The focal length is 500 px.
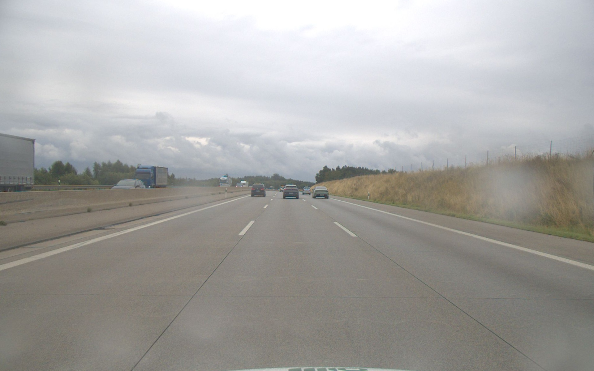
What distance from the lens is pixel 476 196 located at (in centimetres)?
3516

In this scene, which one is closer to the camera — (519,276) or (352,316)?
(352,316)

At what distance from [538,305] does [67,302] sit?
19.9 feet

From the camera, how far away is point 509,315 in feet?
19.8

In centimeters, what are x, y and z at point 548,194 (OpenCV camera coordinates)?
(1308, 63, 2649)

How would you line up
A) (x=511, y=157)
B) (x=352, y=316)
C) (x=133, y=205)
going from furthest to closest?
(x=511, y=157) → (x=133, y=205) → (x=352, y=316)

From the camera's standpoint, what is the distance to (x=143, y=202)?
29490mm

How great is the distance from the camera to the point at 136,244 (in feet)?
41.4

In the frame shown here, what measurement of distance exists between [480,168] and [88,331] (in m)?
40.5

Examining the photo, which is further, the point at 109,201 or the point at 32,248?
the point at 109,201

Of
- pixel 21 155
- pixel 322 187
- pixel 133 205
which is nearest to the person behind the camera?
pixel 133 205

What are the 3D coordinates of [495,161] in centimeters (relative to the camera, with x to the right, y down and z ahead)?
(1554, -162, 4004)

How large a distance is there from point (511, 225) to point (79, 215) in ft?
56.7

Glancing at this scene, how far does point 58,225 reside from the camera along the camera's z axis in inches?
634

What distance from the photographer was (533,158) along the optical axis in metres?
33.9

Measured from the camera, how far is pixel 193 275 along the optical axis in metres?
8.41

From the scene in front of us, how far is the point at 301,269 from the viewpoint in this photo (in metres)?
9.17

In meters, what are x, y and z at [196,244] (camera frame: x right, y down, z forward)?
(-2.69, 1.51, 12.78)

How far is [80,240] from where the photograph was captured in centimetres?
1311

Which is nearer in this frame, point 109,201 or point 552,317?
point 552,317

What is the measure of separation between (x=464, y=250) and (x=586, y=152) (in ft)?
66.9

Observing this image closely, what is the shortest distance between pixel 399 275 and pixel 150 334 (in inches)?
186

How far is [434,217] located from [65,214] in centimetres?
1694
